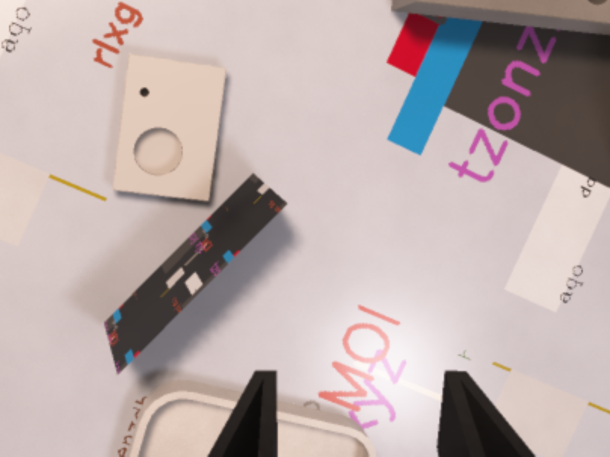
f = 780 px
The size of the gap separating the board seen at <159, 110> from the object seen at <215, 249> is 0.006 m.
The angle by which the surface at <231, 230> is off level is 77°.
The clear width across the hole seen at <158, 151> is 0.022 m.
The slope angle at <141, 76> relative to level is 0°.
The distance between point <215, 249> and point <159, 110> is 0.068 m.
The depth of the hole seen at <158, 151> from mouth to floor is 0.006 m.
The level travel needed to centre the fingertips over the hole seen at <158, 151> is 0.041 m.
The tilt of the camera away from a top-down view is 14°.
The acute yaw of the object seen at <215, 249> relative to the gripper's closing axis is 44°.
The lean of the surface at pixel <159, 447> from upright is 90°.
